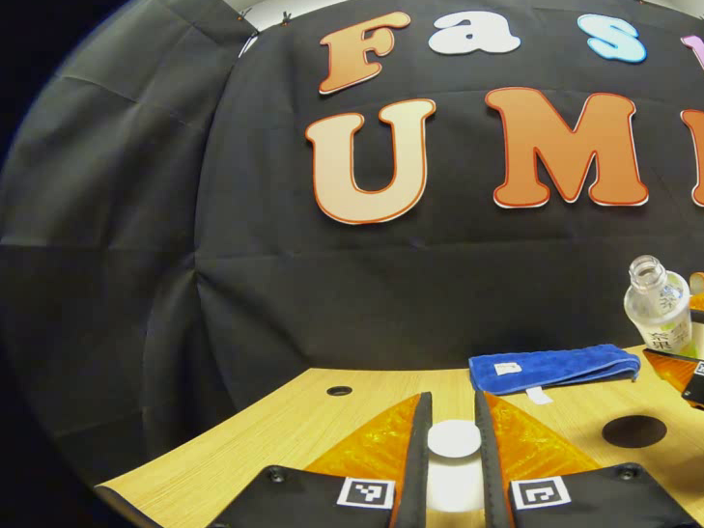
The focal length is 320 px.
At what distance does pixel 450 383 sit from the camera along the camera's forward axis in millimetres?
608

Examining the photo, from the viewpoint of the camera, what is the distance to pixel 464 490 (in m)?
0.071

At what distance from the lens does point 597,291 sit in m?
0.509

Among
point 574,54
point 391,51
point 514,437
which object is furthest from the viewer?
point 391,51

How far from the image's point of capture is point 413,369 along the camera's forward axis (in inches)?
28.16

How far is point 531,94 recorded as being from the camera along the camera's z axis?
1.673 ft

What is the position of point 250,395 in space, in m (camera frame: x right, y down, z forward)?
(-0.325, 0.419, 0.802)

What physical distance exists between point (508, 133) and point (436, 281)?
40.8 cm

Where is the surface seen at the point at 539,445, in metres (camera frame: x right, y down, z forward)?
(0.061, 0.077, 0.078)

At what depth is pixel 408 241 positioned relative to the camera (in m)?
0.672

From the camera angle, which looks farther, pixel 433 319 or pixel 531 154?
pixel 433 319

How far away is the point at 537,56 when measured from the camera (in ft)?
1.621

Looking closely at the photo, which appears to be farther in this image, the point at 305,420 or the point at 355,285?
the point at 355,285

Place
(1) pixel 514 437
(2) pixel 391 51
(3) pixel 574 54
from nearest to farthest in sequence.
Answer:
(1) pixel 514 437 → (3) pixel 574 54 → (2) pixel 391 51

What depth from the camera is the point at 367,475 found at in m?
0.081

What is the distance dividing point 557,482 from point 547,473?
0.011 m

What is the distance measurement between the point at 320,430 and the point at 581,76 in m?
1.016

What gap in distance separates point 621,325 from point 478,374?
365mm

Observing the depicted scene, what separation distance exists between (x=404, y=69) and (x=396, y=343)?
77.9 cm

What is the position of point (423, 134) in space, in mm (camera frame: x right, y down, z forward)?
(144, -334, 631)

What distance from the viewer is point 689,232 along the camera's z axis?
1.236 feet

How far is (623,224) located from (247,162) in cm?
94.3
